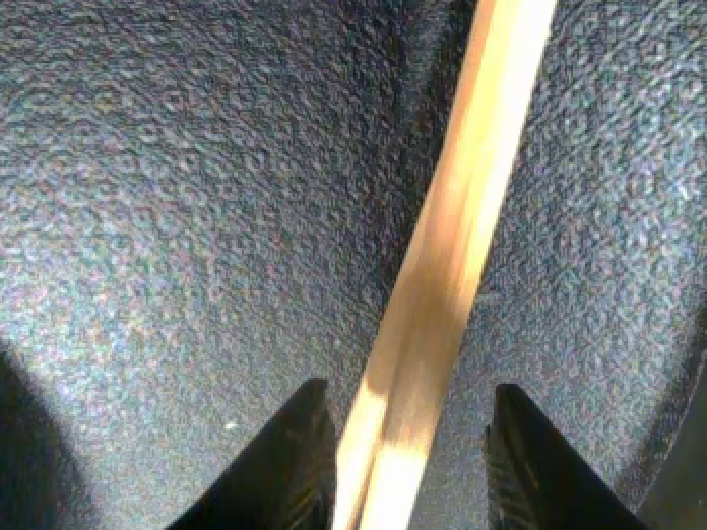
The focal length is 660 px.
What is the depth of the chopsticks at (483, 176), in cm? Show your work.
Physical size ≈ 1.0 cm
Edge pixels: (437, 163), (509, 184)
Size in pixels = √((509 − 437)² + (184 − 163)²) = 75 px
Distance from the camera = focal length × physical size / size in pixels = 660 × 1.0 / 75 = 8.8 cm
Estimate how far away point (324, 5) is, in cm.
8.2
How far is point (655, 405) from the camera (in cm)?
10.9
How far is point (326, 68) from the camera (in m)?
0.086
